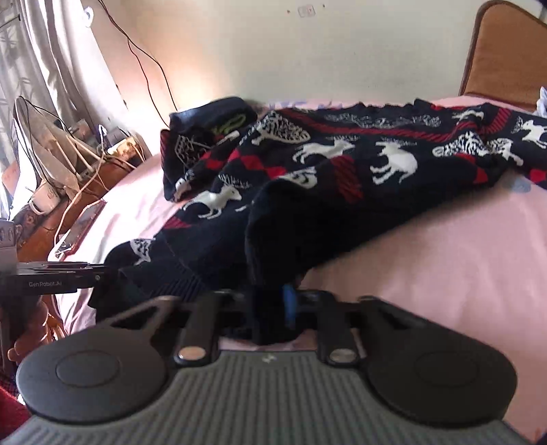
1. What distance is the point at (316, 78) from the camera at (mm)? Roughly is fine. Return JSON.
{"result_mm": 442}
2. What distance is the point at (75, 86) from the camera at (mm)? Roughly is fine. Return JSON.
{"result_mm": 581}
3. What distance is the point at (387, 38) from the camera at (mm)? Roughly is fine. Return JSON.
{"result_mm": 331}
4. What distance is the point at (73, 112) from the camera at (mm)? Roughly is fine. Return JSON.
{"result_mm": 633}
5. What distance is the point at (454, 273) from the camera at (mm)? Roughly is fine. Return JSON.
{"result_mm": 123}
